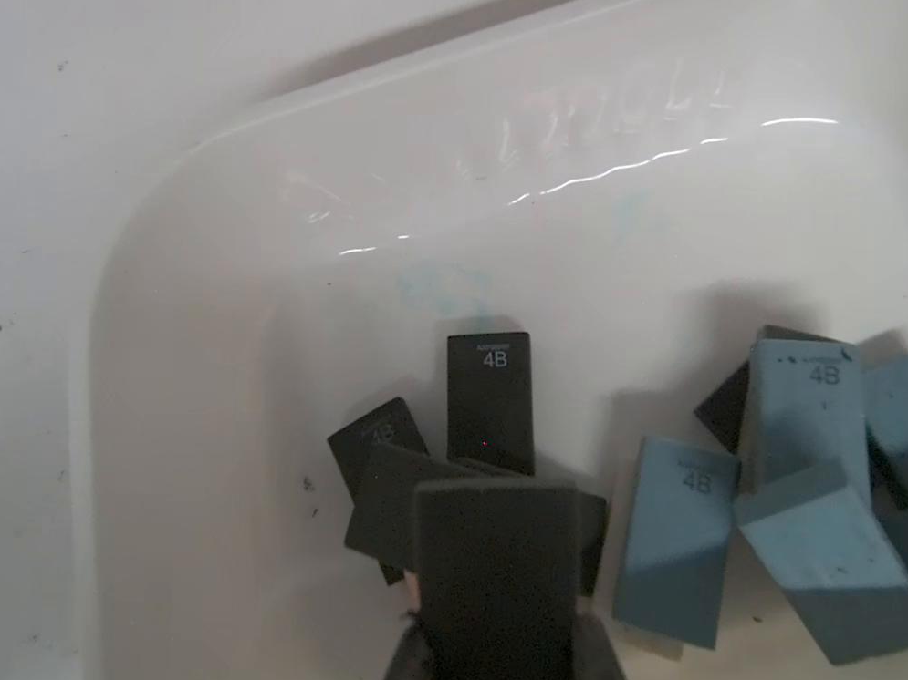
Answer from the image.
The camera's distance to the black eraser at (485,359) comes out to 7.2 inches.
A grasp on the blue eraser at (686,480) requires a jaw opening of about 0.9 inches.
In this image, the depth of the blue eraser at (686,480) is roughly 6.2 inches.
Going straight from the blue eraser at (686,480) to the black eraser at (485,359) covers 2.5 inches.
